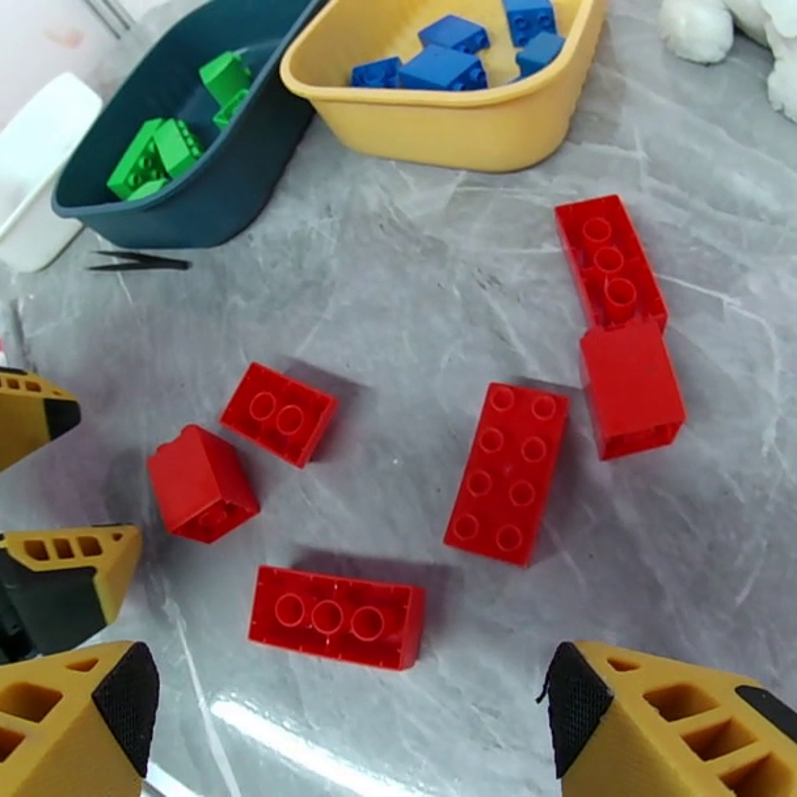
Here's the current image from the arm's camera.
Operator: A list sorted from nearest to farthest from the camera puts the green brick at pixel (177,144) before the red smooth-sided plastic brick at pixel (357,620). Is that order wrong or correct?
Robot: wrong
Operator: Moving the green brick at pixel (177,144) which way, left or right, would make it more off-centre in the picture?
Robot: left
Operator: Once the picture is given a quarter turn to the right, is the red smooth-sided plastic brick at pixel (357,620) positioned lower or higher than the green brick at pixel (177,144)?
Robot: lower
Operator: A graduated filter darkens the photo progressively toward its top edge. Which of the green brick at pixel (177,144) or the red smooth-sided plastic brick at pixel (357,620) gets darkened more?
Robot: the green brick
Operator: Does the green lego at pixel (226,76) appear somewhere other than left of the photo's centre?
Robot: no
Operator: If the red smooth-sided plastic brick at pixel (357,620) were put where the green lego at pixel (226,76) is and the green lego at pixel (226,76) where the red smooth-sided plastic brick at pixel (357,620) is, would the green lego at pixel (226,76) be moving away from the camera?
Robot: no
